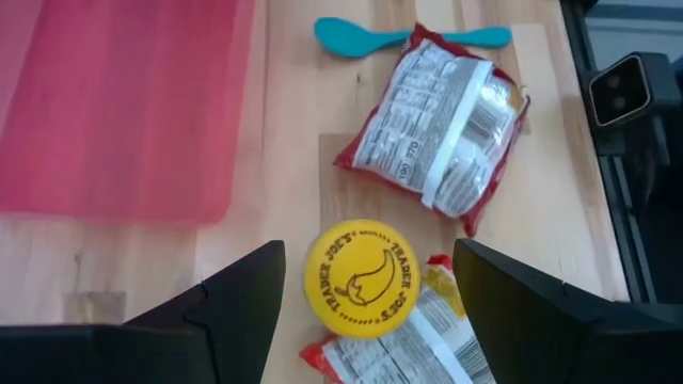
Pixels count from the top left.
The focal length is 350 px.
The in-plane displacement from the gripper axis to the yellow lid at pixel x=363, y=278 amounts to 0.2 centimeters left and 2.3 centimeters down.
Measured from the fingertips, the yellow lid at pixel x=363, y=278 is 3.2 centimeters away.
